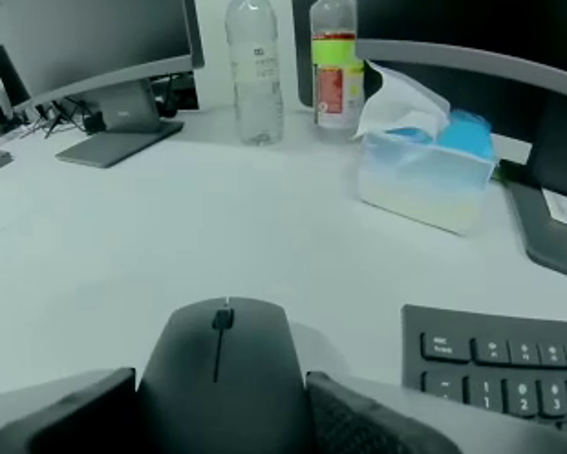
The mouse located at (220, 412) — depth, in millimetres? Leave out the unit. 70
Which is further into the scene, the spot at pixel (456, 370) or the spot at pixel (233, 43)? spot at pixel (233, 43)
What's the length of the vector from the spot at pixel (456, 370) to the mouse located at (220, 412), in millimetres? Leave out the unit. 98
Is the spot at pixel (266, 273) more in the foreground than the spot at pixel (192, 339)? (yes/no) no
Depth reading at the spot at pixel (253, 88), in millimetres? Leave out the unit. 329
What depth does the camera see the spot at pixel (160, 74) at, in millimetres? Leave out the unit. 279
